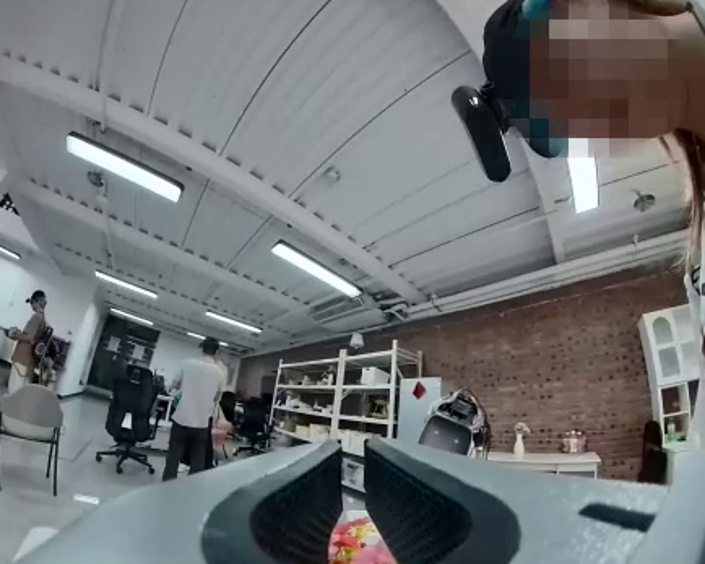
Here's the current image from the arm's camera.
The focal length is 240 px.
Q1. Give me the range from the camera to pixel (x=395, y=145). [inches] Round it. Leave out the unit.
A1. 73

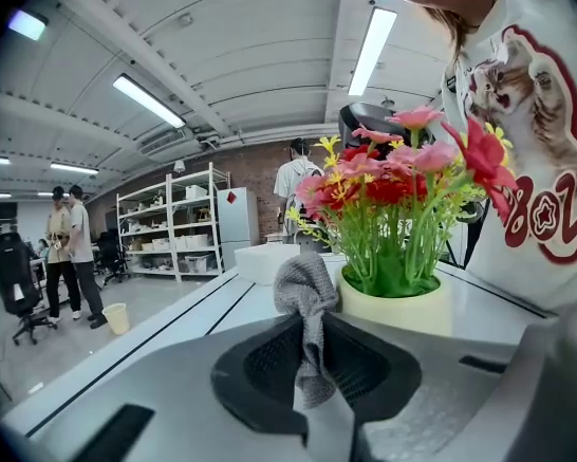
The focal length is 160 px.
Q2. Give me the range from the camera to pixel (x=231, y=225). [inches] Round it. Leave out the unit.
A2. 102

